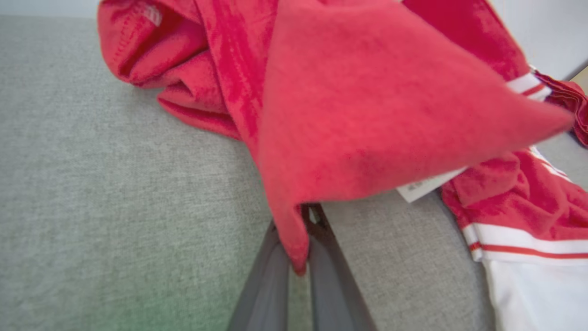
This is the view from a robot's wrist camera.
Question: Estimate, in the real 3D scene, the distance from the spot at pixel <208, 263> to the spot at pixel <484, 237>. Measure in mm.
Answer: approx. 141 mm

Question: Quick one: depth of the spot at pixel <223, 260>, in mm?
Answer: approx. 90 mm

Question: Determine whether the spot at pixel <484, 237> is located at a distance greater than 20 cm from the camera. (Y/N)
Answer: N

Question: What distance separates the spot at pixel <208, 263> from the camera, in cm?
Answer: approx. 8.8 cm

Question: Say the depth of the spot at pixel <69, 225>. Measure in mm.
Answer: approx. 84 mm

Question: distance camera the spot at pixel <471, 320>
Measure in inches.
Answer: approx. 4.0 in

